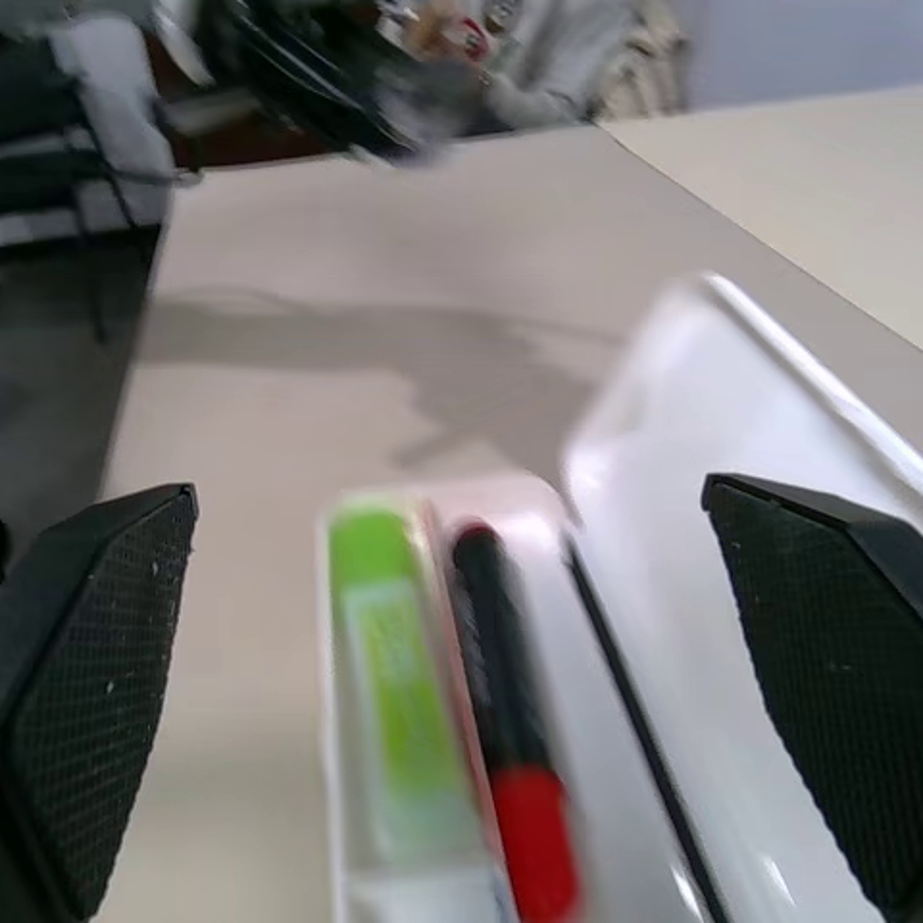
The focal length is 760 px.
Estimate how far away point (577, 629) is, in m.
0.25
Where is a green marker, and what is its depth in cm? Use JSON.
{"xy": [416, 787], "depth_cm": 19.5}
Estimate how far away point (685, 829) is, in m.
0.19
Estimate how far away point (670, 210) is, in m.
0.55
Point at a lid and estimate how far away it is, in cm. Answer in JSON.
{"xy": [716, 393], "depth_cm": 21.9}
